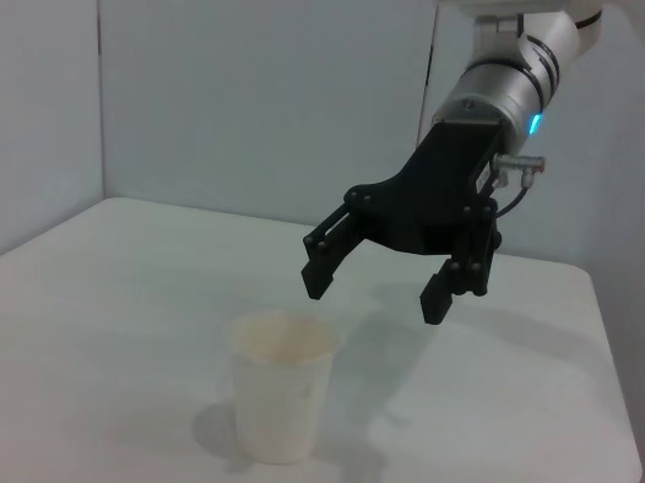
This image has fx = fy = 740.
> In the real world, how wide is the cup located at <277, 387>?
Just about 6.0 cm.
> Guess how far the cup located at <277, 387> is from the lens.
Somewhere near 45.7 cm.
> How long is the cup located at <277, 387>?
around 10.0 cm
